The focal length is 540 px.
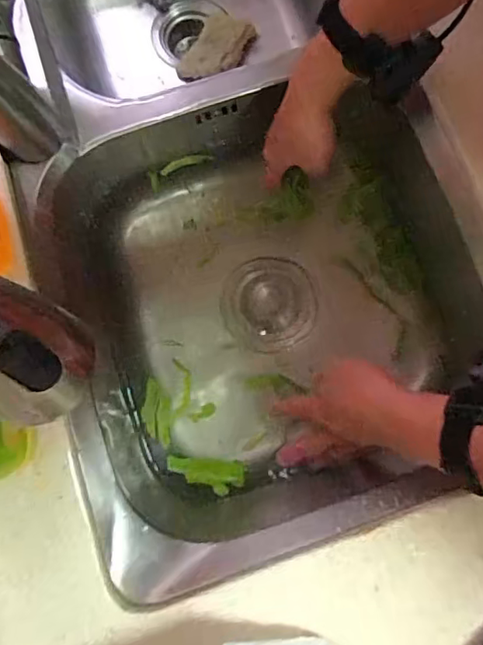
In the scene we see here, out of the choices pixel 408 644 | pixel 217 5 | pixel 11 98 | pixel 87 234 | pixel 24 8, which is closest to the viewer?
pixel 11 98

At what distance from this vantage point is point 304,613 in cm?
44.6

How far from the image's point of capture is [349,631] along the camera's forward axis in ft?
1.457

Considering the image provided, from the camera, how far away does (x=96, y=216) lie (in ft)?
1.965

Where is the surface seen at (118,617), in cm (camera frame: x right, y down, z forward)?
(-8.8, 20.0, 44.3)

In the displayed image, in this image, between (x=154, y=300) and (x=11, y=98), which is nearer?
(x=11, y=98)

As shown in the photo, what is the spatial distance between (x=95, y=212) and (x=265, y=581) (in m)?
0.388

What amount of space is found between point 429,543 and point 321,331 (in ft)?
0.832

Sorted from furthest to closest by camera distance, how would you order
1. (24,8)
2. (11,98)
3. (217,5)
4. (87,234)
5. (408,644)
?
(217,5), (87,234), (24,8), (408,644), (11,98)

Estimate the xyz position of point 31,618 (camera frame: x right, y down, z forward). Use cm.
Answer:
(-15.1, 20.2, 44.7)

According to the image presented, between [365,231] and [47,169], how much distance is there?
36.0cm

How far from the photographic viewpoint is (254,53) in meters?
0.689

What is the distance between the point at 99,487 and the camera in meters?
0.484

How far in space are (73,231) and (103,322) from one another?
0.106 metres

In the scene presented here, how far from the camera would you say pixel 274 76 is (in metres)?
0.491

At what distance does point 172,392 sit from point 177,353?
4.2cm

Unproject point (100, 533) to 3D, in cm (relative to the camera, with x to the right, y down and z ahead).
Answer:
(-10.9, 15.3, 46.6)

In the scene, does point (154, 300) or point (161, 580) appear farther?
point (154, 300)

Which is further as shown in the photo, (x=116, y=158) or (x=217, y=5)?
(x=217, y=5)

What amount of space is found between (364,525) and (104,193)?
0.408 meters

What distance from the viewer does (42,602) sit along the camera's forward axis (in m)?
0.448

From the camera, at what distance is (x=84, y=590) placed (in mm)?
448

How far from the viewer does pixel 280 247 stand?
64.6cm
